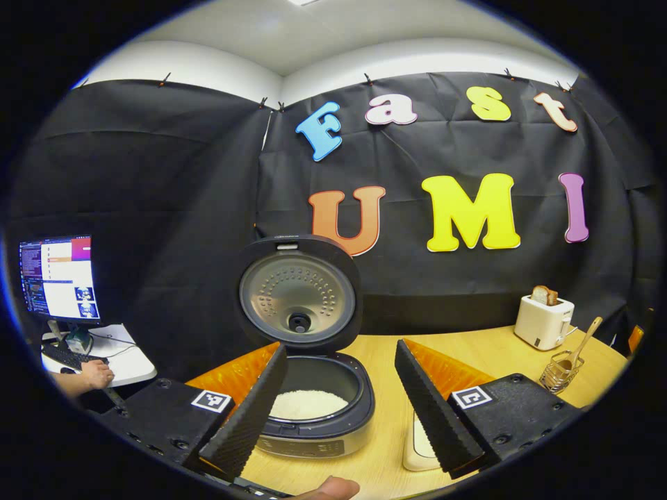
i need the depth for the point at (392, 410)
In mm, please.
About 309 mm.

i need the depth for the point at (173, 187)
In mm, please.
About 670 mm.

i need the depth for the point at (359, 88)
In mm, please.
About 771 mm.

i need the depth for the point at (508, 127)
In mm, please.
About 485 mm.

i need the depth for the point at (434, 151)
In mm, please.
About 641 mm.

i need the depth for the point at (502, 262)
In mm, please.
About 555 mm.

